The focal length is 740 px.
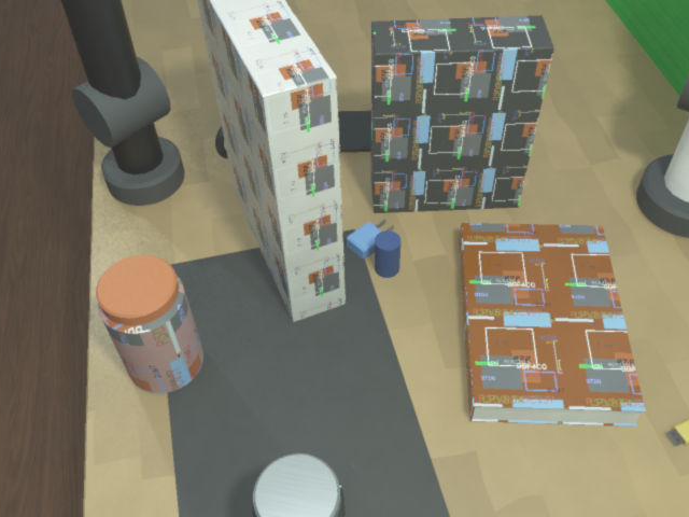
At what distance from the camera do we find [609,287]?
73.6 cm

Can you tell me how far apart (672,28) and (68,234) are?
1612mm

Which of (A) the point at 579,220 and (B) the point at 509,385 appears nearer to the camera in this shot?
(B) the point at 509,385

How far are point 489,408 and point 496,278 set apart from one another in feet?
0.473

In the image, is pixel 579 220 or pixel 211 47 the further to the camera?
pixel 579 220

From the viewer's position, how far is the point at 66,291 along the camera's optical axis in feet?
6.256

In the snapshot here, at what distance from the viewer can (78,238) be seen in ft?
6.634

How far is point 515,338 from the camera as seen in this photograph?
700 millimetres

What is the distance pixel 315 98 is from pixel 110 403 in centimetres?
35.5

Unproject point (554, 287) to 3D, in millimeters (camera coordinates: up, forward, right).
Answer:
(-29, 738, 210)

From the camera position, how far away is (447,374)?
711 millimetres

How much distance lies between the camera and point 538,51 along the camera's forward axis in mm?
685

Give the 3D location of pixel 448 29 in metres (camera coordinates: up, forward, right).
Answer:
(0.218, 0.705, 0.099)

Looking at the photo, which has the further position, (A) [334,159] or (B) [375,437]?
(B) [375,437]

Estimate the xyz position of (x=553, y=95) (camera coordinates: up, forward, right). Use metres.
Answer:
(0.216, 0.977, 0.277)

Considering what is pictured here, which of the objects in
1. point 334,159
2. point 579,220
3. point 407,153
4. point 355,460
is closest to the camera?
point 334,159

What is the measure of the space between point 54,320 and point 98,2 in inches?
52.16

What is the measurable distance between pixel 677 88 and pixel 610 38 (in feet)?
0.451

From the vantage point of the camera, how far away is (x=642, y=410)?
2.129 feet

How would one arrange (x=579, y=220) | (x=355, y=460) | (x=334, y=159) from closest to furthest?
1. (x=334, y=159)
2. (x=355, y=460)
3. (x=579, y=220)

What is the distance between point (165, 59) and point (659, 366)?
0.755 metres

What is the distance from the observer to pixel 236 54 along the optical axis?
22.88 inches

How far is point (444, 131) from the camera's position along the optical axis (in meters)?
0.757
